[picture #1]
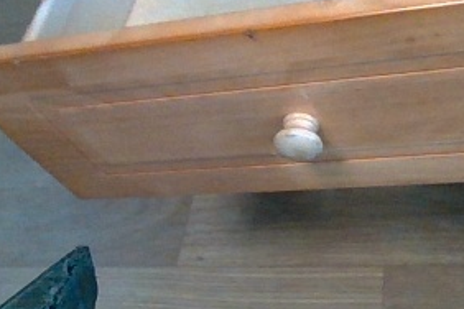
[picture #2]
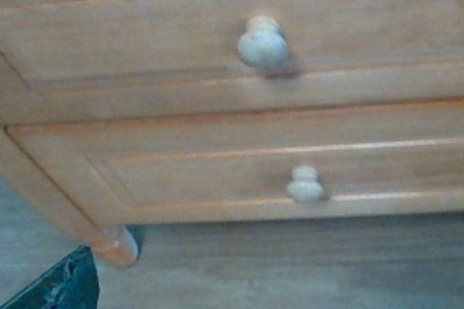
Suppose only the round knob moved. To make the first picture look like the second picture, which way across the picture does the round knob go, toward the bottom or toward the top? Toward the top.
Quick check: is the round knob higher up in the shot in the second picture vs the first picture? Yes.
